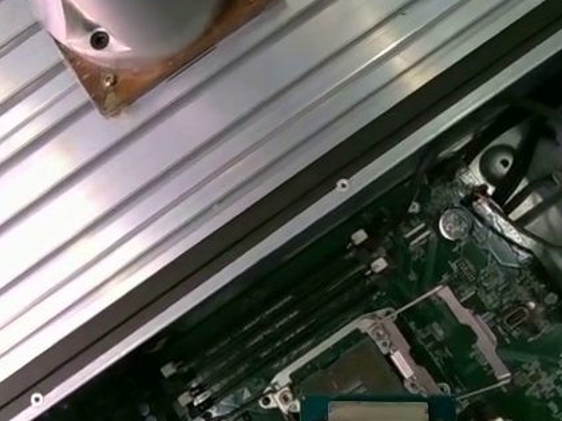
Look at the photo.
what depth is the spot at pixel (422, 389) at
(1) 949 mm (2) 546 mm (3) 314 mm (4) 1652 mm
3
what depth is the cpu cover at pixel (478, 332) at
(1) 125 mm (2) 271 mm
2
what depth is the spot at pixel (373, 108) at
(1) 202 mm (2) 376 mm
2
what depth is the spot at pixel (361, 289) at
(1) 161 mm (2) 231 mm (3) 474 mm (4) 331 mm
4
